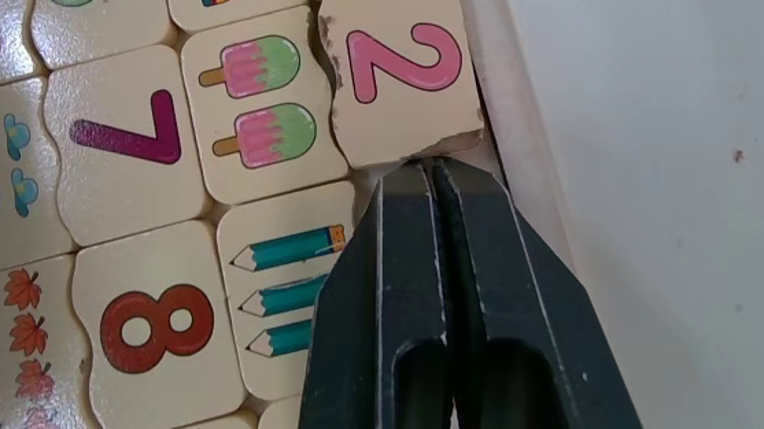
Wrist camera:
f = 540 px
Q1. Estimate the tile at [117, 111]'s real width, not how big it looks in the image. (Unit: centimetres)
A1. 2.6

Q2. From the camera, how far is the tile at [117, 111]? (Unit: centimetres)
A2. 10.4

